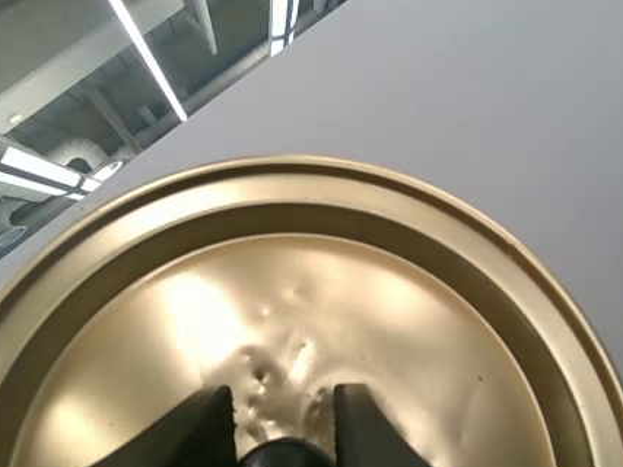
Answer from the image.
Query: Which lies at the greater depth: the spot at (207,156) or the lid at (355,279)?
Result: The spot at (207,156).
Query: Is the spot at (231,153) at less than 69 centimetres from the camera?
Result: Yes.
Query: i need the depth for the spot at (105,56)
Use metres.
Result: Around 3.516 metres.
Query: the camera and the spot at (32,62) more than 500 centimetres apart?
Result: No.
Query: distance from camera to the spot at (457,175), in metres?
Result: Around 0.466 metres.
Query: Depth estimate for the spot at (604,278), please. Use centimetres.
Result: Around 48.0 centimetres.
